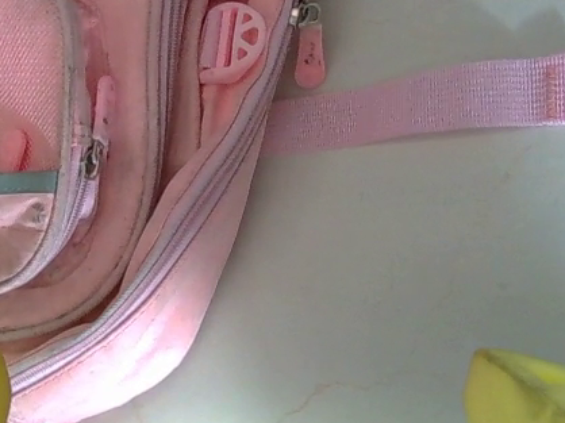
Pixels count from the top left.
depth of the spot at (96, 84): 214 mm
line length the strap at (422, 99) to the spot at (96, 366): 178 mm
distance between the spot at (45, 193) and the spot at (96, 84): 51 mm
camera depth of the strap at (422, 99): 222 mm
estimated depth of the spot at (169, 369): 256 mm
